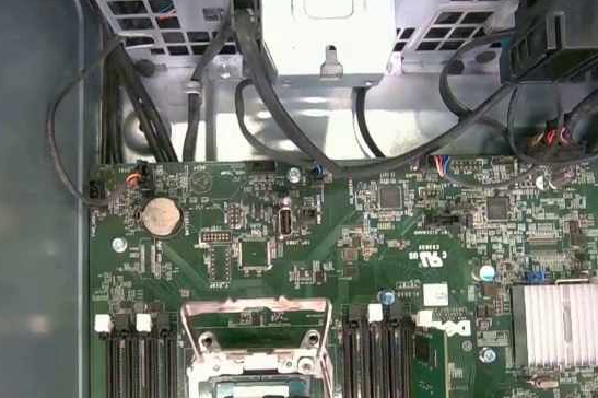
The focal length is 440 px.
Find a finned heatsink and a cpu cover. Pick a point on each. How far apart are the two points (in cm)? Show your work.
Finned heatsink: at (560, 325), depth ≈ 21.9 cm
Cpu cover: at (259, 304), depth ≈ 22.8 cm
Gap across the image ≈ 15.3 cm
Depth gap = 22.8 - 21.9 = 0.9 cm
Total distance = √(gap across the image² + depth gap²) = √(15.3² + 0.9²) = 15.3 cm
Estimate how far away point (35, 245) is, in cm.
18.0
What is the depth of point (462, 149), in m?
0.247
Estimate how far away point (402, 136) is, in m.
0.249
